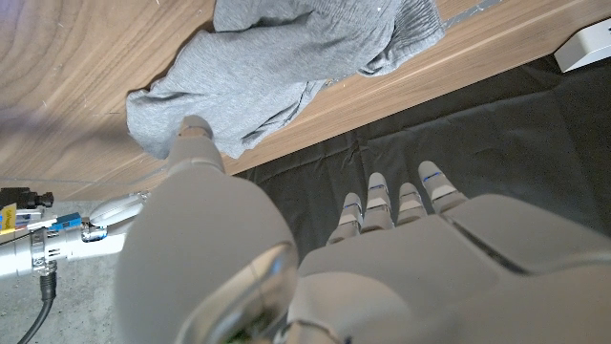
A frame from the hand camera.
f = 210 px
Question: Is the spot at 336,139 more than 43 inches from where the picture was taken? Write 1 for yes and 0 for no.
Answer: 0

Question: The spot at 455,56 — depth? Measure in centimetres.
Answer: ~38.0 centimetres

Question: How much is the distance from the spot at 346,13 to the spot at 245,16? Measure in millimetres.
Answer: ~93 millimetres

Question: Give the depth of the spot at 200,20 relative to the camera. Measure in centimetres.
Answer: ~22.3 centimetres

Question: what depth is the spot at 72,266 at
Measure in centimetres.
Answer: ~64.8 centimetres

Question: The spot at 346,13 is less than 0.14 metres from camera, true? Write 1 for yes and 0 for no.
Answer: 0

